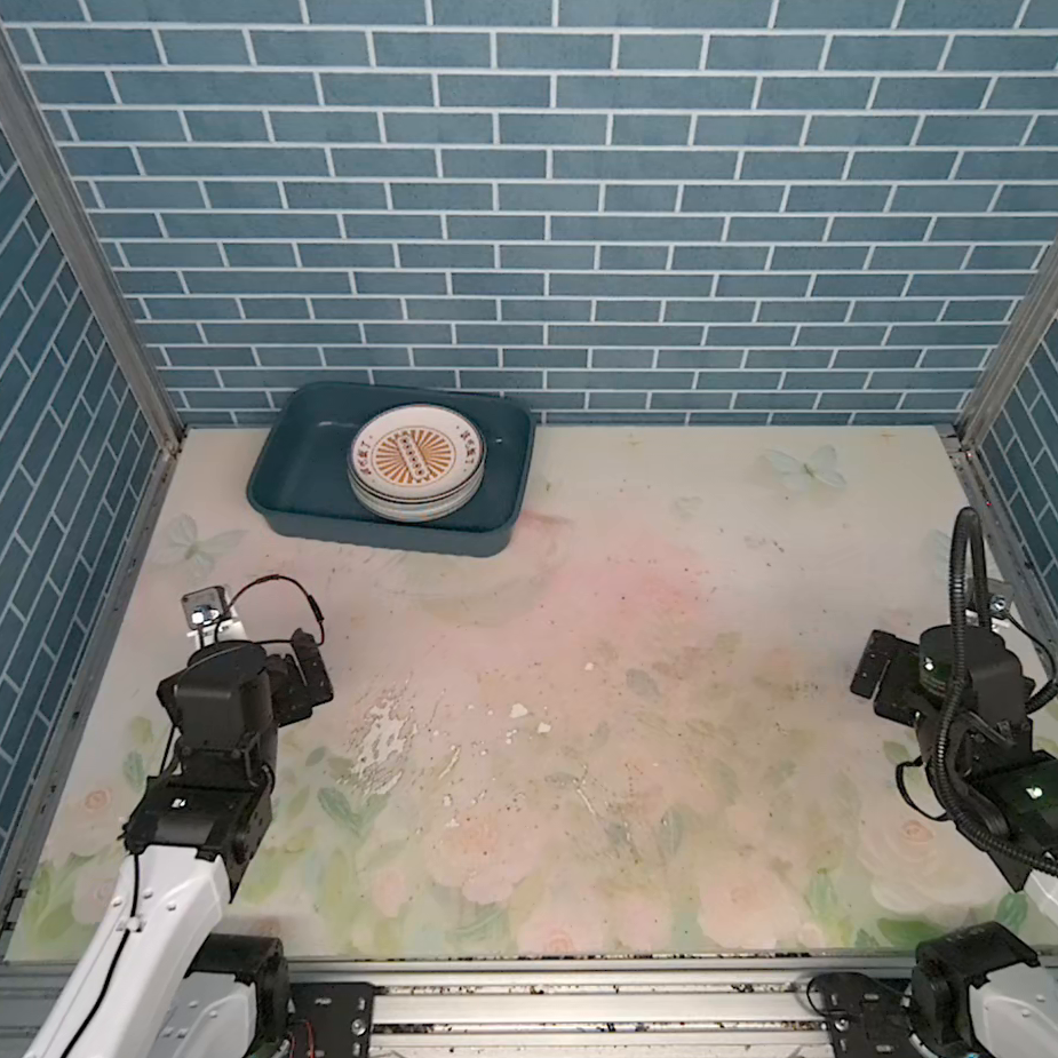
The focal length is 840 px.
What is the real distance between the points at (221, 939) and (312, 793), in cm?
22.2
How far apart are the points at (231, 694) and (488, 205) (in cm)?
66.0
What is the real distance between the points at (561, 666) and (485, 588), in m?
0.146
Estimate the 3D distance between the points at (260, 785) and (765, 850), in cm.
51.5
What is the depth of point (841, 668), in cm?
99.6
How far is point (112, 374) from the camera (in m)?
1.152
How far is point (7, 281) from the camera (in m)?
0.919
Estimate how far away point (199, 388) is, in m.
1.239
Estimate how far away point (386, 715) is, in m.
0.959
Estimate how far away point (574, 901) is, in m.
0.827
